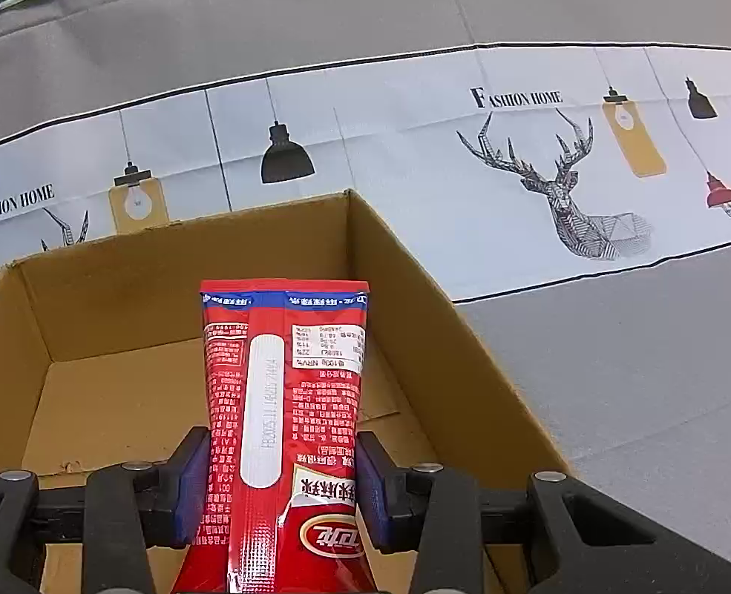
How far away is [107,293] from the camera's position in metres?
0.397

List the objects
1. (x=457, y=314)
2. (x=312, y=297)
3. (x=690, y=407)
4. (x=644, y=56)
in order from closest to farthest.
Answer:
(x=312, y=297) → (x=457, y=314) → (x=690, y=407) → (x=644, y=56)

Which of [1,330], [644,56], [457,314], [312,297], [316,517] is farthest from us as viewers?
[644,56]

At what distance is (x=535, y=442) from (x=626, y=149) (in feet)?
1.871

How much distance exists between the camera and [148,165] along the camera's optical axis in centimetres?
55.6

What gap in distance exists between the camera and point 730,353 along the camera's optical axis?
413 mm

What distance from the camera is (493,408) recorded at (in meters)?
0.234

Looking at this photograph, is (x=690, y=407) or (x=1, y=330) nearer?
(x=1, y=330)

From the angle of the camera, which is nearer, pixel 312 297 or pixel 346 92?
pixel 312 297

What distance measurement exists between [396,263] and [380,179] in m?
0.282

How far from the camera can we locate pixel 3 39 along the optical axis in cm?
48.2

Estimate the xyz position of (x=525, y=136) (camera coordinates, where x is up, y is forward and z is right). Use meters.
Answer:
(0.190, 0.623, 0.194)

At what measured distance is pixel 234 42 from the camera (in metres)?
0.562

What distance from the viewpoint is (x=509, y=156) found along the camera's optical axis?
615 mm

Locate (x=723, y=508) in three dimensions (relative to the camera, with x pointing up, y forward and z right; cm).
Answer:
(-13.4, 29.0, 24.2)

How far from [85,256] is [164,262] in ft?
0.202

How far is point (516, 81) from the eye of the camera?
0.632m

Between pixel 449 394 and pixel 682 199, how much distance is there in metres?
0.511

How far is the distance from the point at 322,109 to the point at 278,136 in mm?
58

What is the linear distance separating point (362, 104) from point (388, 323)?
1.056 feet

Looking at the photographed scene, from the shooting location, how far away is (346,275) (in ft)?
1.456

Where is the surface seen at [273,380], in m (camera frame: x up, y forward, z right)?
(-0.023, 0.149, -0.025)
